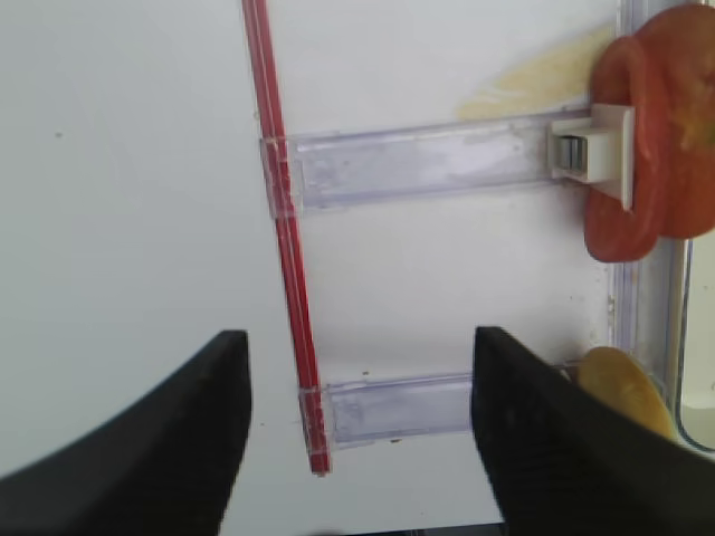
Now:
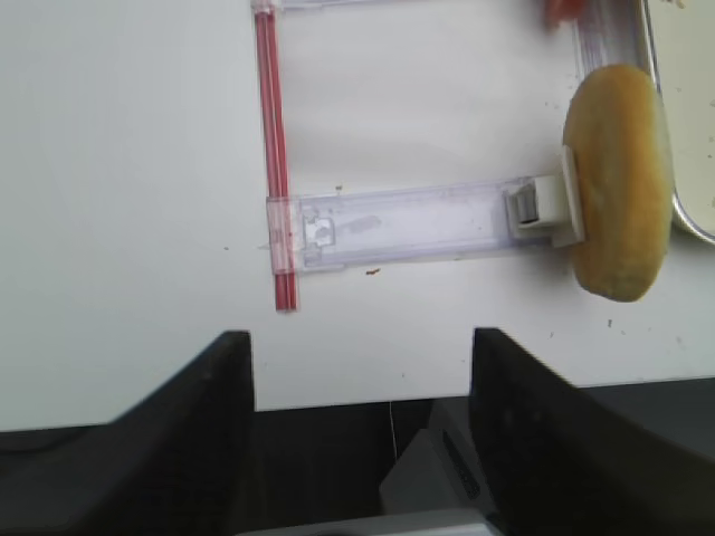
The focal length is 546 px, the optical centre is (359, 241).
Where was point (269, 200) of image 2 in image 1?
[300, 389]
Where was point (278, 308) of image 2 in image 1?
[313, 471]
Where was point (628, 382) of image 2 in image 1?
hidden
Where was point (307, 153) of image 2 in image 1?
[335, 350]
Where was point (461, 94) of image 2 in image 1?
[488, 295]
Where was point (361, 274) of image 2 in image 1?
[386, 447]
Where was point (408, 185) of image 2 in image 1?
[431, 377]
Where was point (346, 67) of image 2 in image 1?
[372, 270]
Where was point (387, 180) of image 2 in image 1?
[411, 372]
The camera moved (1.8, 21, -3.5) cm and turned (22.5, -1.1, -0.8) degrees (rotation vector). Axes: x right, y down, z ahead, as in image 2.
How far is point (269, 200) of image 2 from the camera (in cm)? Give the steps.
Match in image 1: (300, 389)
Lens distortion: small
Without the rotation = (300, 389) rotated by (-22.5, 1.1, 0.8) degrees = (295, 661)
Parallax in y = 661 - 200 = 461 px
Pixels from centre = 661 - 241 = 420 px
Depth = (focal length * move down - pixels from centre * move ahead) / parallax = (546 * 21 - 420 * (-3.5)) / 461 = (11466 - (-1470)) / 461 = 12936 / 461 = 28.1 cm
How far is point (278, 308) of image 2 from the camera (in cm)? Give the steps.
Match in image 1: (313, 471)
Lens distortion: small
Without the rotation = (313, 471) rotated by (-22.5, 1.1, 0.8) degrees = (305, 792)
Parallax in y = 792 - 308 = 484 px
Pixels from centre = 792 - 241 = 551 px
Depth = (focal length * move down - pixels from centre * move ahead) / parallax = (546 * 21 - 551 * (-3.5)) / 484 = (11466 - (-1928.5)) / 484 = 13394.5 / 484 = 27.7 cm
